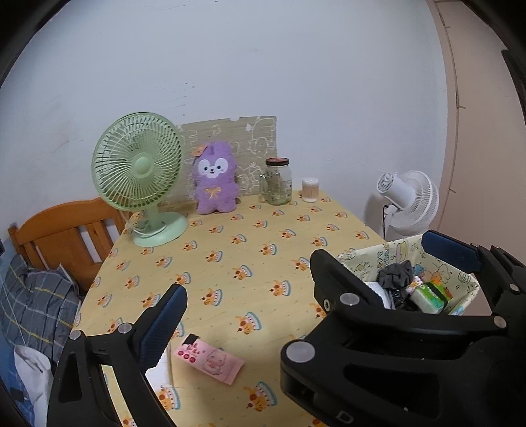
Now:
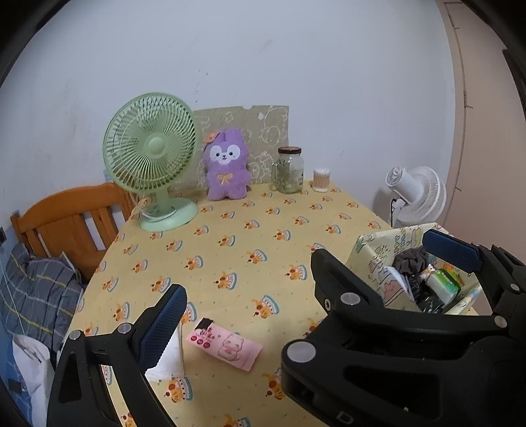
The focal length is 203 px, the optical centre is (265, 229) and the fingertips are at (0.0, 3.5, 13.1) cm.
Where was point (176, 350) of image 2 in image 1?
[165, 364]
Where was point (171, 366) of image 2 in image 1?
[161, 379]
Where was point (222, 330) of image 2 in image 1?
[207, 346]
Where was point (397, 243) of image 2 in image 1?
[380, 258]
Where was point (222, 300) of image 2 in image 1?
[207, 316]
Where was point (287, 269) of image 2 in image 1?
[271, 284]
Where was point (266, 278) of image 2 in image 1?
[251, 294]
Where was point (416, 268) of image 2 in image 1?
[399, 283]
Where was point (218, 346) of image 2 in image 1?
[203, 361]
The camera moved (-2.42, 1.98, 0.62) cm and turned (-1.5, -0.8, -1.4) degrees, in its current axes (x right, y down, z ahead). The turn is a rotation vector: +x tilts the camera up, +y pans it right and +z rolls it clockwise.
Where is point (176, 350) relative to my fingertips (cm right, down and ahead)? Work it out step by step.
In image 1: (165, 364)
Lens distortion: too large to triangulate
Depth by eye ≈ 20.0 cm
Right of the camera ≈ -11.0 cm
Down from the camera ≈ 14.9 cm
From the fingertips = (right, down, depth) − fingertips = (-11.0, 14.9, 20.0) − (0.0, 3.5, 13.1) = (-11.0, 11.4, 6.9) cm
Would closing now pinch that exact spot? no
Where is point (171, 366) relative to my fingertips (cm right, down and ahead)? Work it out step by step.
In image 1: (161, 379)
Lens distortion: too large to triangulate
Depth by eye ≈ 18.0 cm
Right of the camera ≈ -11.0 cm
Down from the camera ≈ 16.2 cm
From the fingertips = (right, down, depth) − fingertips = (-11.0, 16.2, 18.0) − (0.0, 3.5, 13.1) = (-11.0, 12.7, 4.9) cm
Would closing now pinch that exact spot? no
